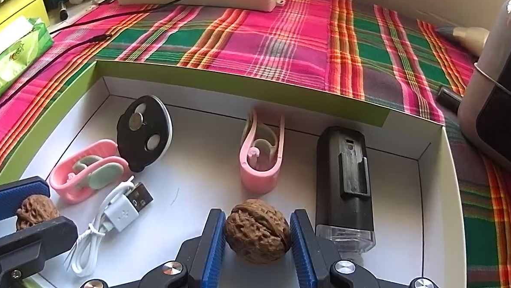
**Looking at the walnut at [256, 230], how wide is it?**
29 mm

